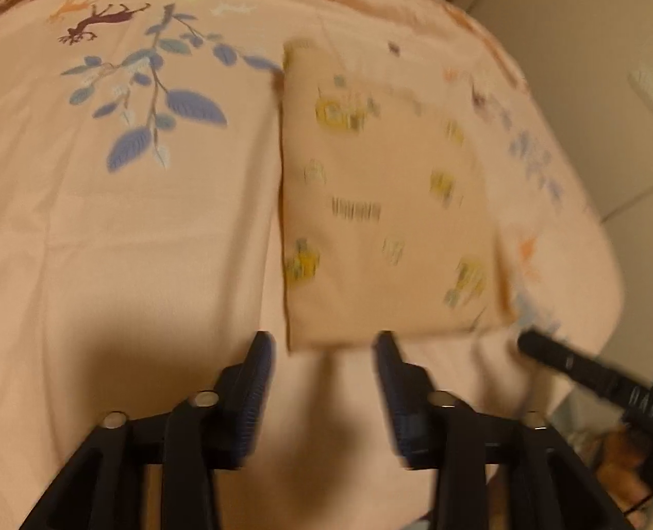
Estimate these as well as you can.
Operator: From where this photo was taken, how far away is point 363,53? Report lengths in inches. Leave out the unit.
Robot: 14
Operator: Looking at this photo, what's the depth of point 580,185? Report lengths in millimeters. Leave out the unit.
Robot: 572
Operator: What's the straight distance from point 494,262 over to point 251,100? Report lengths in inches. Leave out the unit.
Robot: 9
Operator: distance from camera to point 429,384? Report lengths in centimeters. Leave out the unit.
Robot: 9
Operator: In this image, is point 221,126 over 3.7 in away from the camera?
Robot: yes
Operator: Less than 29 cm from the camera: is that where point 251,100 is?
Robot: yes
